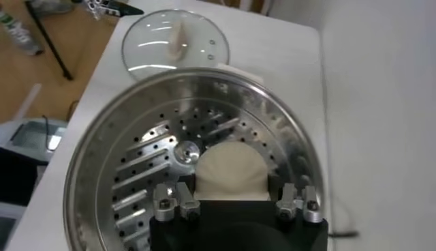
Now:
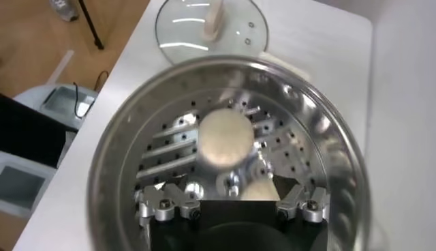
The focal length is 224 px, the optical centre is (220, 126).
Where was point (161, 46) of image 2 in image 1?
[129, 69]
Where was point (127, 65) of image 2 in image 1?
[97, 90]
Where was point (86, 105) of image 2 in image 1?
[58, 137]
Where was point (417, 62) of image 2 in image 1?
[355, 61]
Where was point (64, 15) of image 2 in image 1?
[28, 50]
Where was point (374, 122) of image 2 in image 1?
[331, 117]
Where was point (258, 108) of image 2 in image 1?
[222, 113]
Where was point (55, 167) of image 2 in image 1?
[27, 205]
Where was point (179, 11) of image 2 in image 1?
[144, 36]
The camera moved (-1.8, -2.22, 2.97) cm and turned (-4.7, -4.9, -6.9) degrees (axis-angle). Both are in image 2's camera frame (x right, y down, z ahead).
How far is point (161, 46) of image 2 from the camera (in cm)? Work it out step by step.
In image 1: (129, 69)
Lens distortion: small
With the camera's turn undone = (129, 69) rotated by (4.7, 4.9, 6.9) degrees = (157, 42)
Parallax in x = 157 - 161 = -4 px, too small to triangulate
Estimated depth ~ 53.0 cm
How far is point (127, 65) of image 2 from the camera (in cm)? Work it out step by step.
In image 1: (97, 90)
Lens distortion: small
With the camera's turn undone = (97, 90) rotated by (4.7, 4.9, 6.9) degrees = (125, 60)
Parallax in y = 60 - 65 = -5 px, too small to triangulate
Estimated depth ~ 51.0 cm
